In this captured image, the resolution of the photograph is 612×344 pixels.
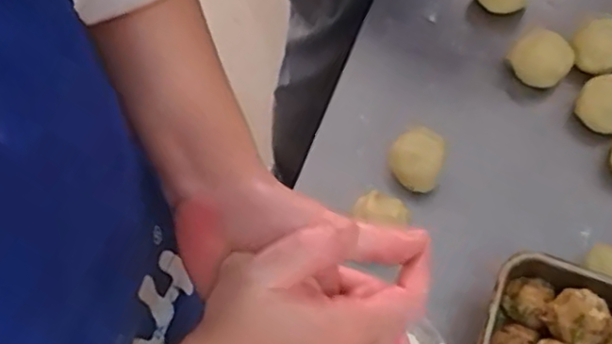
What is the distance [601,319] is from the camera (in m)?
0.475

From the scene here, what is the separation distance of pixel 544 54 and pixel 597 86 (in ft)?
0.196

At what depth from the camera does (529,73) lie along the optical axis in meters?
0.640

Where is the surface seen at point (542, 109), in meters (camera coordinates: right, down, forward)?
(0.247, -0.063, 0.664)

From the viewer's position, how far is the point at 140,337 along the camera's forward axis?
0.381m

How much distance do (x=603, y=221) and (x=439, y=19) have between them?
10.80 inches

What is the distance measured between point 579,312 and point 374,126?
1.102ft

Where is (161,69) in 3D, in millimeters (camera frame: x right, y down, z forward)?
(-78, -55, 348)

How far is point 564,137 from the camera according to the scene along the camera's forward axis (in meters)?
0.657

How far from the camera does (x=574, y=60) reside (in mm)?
648

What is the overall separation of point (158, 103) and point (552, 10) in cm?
50.8

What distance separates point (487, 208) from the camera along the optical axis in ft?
2.053

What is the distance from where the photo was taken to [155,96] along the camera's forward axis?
0.347 meters

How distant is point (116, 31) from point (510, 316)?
14.86 inches

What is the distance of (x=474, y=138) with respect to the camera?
70.4cm

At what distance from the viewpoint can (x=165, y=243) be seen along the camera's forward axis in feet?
1.271

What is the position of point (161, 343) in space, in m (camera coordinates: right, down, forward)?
(-0.093, 0.111, 0.398)

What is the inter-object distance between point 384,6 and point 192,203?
18.59 inches
